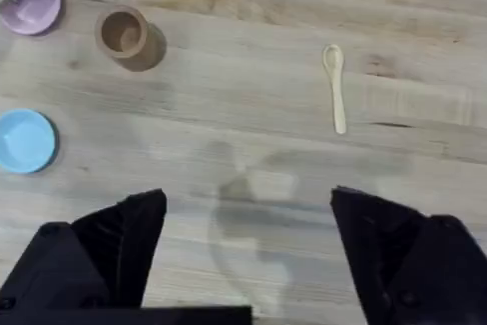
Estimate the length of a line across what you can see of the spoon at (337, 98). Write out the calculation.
Actual size ≈ 11.3 cm
Edge pixels: (332, 44), (341, 133)
Size in pixels = √((341 - 332)² + (133 - 44)²) = 89 px
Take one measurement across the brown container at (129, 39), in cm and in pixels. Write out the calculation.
Actual size ≈ 5.5 cm
Edge pixels: (112, 58), (146, 20)
Size in pixels = √((146 - 112)² + (58 - 20)²) = 51 px
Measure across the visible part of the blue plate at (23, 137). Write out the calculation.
Actual size ≈ 7.7 cm
Edge pixels: (22, 109), (22, 172)
Size in pixels = 172 - 109 = 63 px
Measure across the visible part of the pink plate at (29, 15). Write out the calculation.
Actual size ≈ 7.0 cm
Edge pixels: (0, 15), (57, 15)
Size in pixels = 57 - 0 = 57 px
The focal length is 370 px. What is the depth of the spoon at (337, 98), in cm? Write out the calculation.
Distance from the camera = focal length × actual size / size in pixels = 370 × 11.3 / 89 = 47.0 cm
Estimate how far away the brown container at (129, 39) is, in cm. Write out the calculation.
Distance from the camera = focal length × actual size / size in pixels = 370 × 5.5 / 51 = 39.9 cm
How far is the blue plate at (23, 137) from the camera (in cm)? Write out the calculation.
Distance from the camera = focal length × actual size / size in pixels = 370 × 7.7 / 63 = 45.2 cm
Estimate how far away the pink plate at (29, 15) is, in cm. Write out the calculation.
Distance from the camera = focal length × actual size / size in pixels = 370 × 7.0 / 57 = 45.4 cm
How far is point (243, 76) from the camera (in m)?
0.457
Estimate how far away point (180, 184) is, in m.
0.459
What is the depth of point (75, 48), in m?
0.454
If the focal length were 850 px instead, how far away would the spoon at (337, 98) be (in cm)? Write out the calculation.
Distance from the camera = focal length × actual size / size in pixels = 850 × 11.3 / 89 = 107.9 cm
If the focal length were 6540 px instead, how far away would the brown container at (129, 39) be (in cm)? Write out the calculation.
Distance from the camera = focal length × actual size / size in pixels = 6540 × 5.5 / 51 = 705.3 cm
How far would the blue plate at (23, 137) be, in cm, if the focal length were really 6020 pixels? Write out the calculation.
Distance from the camera = focal length × actual size / size in pixels = 6020 × 7.7 / 63 = 735.8 cm
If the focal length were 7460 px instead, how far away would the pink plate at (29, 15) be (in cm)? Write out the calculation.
Distance from the camera = focal length × actual size / size in pixels = 7460 × 7.0 / 57 = 916.1 cm
